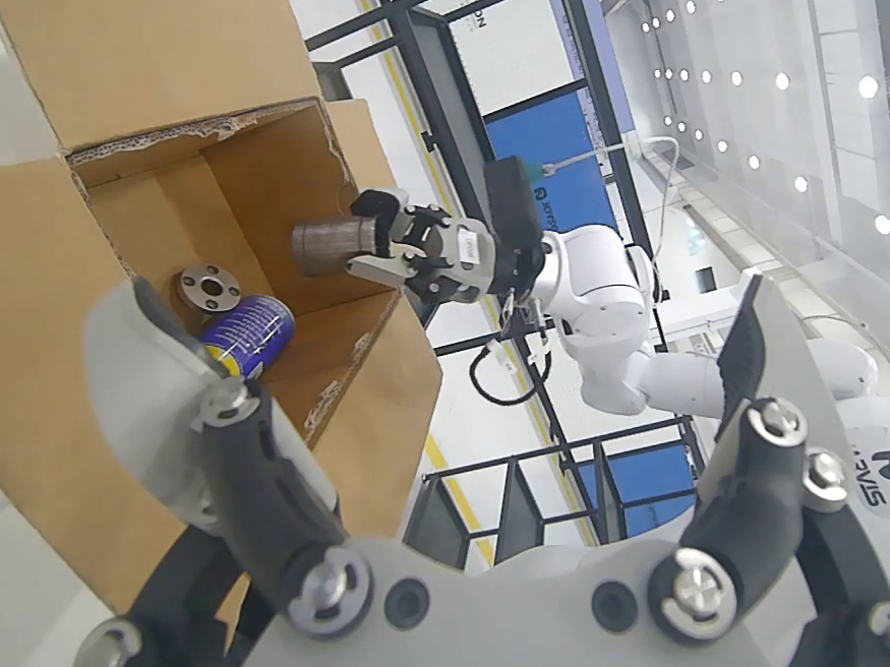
1. Where should a robot be, left or right of the can near (254,331), to pull it away from the side edge of the picture it's nearest?
right
2. To push the can near (254,331) off the nearer of the photo's left and right edges, which side of it do I poke, right or left?
right
